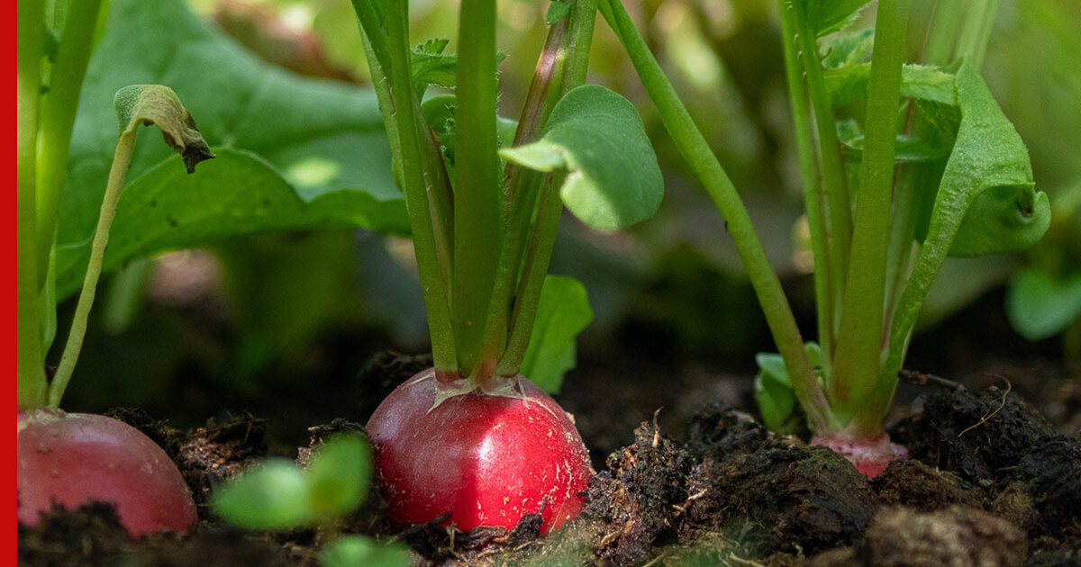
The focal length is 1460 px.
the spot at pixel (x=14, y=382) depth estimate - 18.6 centimeters
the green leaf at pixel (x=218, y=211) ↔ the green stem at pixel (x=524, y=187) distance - 8.2 centimeters
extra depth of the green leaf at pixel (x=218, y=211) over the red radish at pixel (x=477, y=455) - 6.7 centimeters
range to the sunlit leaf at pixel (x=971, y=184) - 21.3 centimeters
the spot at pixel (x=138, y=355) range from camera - 34.7 centimeters
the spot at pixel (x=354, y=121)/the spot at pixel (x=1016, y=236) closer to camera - The spot at pixel (x=1016, y=236)
